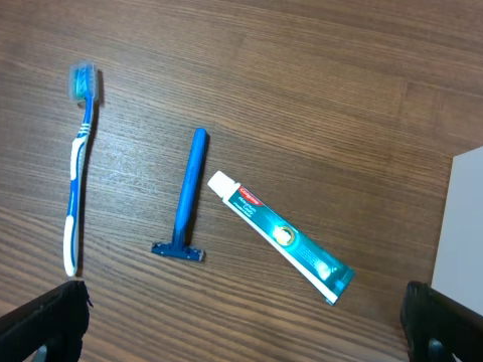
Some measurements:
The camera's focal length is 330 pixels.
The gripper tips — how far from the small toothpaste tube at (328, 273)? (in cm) Around 19.1 centimetres to the small toothpaste tube at (328, 273).
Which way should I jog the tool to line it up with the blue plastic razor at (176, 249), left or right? Going by the photo, left.
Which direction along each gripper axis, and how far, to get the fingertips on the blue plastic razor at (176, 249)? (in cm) The hand-frame displacement from the fingertips to the blue plastic razor at (176, 249) is 5.7 centimetres to the left, 9.5 centimetres down and 14.5 centimetres forward.
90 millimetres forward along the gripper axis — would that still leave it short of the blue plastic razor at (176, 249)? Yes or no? Yes.
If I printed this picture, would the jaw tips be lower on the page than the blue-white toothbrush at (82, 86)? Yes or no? Yes.
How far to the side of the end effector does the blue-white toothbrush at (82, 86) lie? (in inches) About 5.8 inches to the left, I think.
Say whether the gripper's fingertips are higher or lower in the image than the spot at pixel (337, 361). The gripper's fingertips are higher in the image.
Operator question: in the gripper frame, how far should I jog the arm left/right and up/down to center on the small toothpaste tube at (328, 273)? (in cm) To center the small toothpaste tube at (328, 273) on the tool axis, the gripper moves 6.8 centimetres to the right and 11.4 centimetres down.
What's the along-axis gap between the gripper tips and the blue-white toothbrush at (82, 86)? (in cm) It's 22.7 centimetres.
